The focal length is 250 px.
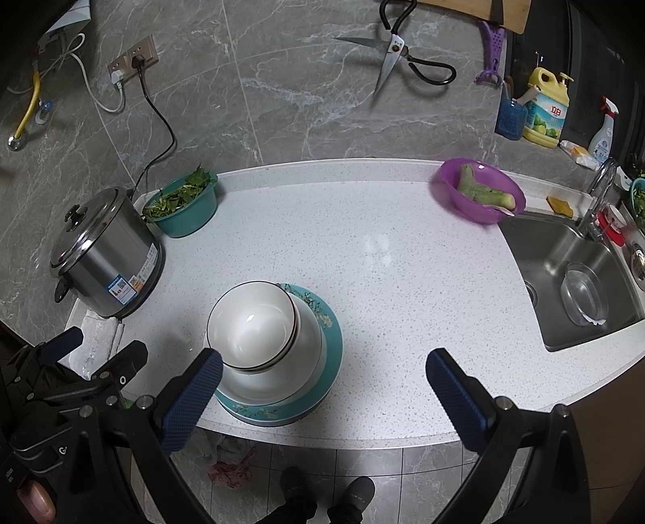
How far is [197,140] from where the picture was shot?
1.639 ft

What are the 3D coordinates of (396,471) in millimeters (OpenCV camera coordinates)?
(334, 893, 854)

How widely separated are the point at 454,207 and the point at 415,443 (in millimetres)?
500

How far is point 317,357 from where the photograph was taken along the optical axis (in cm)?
27.1

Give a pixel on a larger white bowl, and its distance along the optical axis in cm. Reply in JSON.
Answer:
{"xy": [298, 358], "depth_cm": 26.7}

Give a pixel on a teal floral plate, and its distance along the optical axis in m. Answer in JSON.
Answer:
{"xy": [323, 387], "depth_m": 0.275}

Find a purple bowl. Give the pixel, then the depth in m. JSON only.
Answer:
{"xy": [463, 202], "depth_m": 0.437}

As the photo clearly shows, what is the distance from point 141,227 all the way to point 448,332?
61.3cm

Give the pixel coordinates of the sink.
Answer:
[548,258]

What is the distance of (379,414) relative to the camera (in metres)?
0.290

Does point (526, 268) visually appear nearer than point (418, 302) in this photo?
No

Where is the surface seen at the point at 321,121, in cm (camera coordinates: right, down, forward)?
(-0.6, -35.5, 47.3)

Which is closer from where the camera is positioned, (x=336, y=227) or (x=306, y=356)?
(x=306, y=356)

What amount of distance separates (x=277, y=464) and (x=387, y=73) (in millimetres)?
1472

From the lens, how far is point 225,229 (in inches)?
21.14

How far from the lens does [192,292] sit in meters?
0.441

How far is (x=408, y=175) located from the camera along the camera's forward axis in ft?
1.840

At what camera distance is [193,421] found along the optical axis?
0.247 feet

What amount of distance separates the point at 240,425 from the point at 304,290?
224 millimetres

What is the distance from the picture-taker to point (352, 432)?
0.280m
